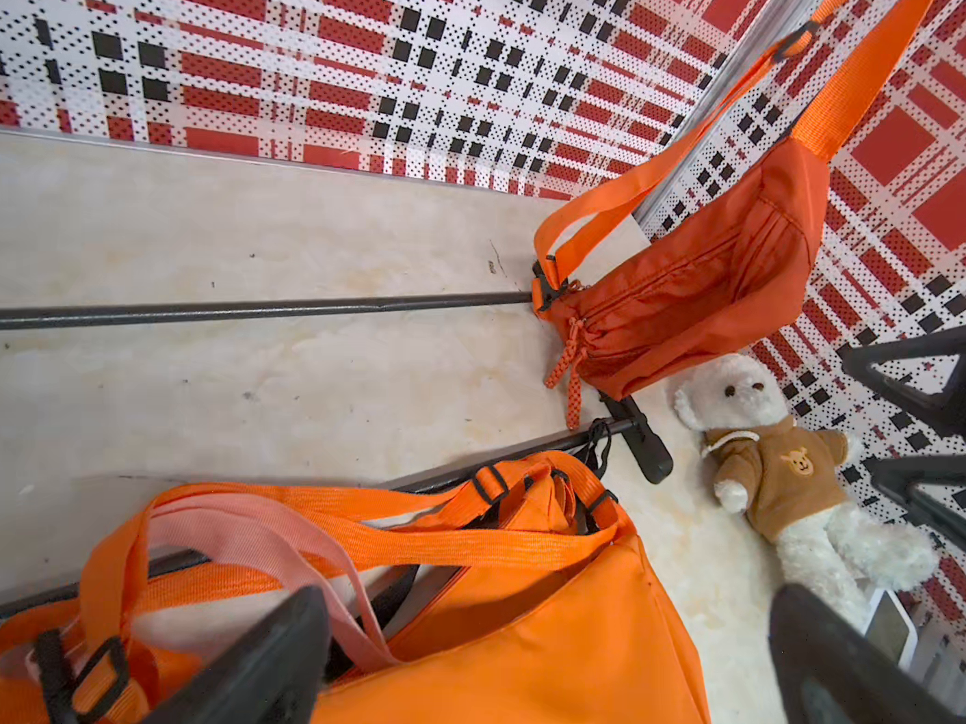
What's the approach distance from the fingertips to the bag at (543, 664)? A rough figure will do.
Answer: 0.11 meters
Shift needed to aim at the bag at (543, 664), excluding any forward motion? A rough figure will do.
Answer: Left: 0.00 meters, down: 0.20 meters
